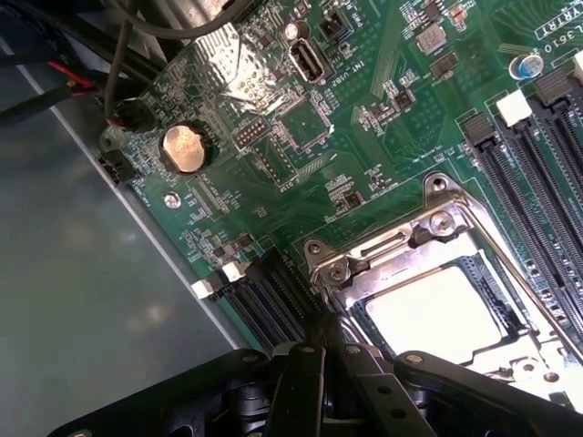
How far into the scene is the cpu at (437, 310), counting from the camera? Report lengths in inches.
That's 5.5 inches.
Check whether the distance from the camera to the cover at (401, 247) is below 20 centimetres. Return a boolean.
true
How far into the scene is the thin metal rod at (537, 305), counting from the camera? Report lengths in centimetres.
I'd say 13.3 centimetres.
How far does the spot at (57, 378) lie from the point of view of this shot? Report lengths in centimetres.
I'd say 11.4 centimetres.
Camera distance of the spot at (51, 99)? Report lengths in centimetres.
The depth is 13.0 centimetres.
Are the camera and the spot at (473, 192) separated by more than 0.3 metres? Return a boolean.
false
